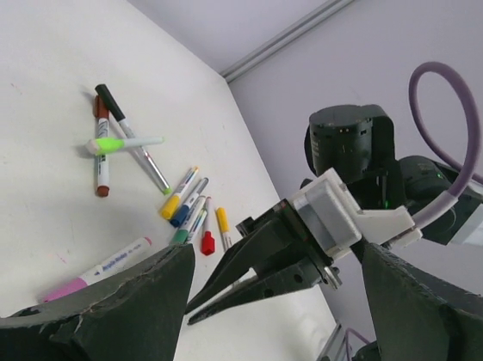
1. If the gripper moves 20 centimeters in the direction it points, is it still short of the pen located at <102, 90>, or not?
Yes
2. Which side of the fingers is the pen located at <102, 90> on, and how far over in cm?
19.2 centimeters left
